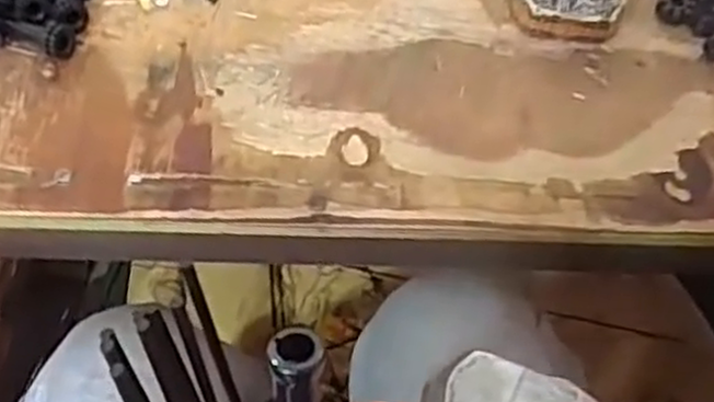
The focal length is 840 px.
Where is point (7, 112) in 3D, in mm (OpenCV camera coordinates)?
(-180, -45, 439)

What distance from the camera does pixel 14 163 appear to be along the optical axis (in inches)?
16.77

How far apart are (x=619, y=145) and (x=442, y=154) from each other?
0.305ft

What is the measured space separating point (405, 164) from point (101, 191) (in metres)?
0.153

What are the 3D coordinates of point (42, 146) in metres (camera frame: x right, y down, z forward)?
(-0.160, -0.027, 0.431)

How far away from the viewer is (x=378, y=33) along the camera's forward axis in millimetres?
474

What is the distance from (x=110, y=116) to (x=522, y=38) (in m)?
0.227

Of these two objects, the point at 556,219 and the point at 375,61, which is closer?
the point at 556,219

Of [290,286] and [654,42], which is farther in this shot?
[290,286]

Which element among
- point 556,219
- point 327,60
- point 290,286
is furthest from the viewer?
point 290,286

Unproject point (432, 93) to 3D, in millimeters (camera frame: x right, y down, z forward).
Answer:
(40, -57, 457)

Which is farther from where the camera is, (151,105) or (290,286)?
(290,286)

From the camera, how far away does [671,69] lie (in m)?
0.464

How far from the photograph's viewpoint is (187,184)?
0.424 m

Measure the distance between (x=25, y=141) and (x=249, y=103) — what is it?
115mm

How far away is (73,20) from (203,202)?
0.130 metres

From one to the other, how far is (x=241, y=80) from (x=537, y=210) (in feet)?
0.558

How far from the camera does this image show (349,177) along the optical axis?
42.9 centimetres

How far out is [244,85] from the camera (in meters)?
0.454

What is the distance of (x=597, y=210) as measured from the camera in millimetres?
425

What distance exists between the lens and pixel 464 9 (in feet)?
1.583

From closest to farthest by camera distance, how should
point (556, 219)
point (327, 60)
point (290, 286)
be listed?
point (556, 219)
point (327, 60)
point (290, 286)

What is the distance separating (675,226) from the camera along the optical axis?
1.380ft
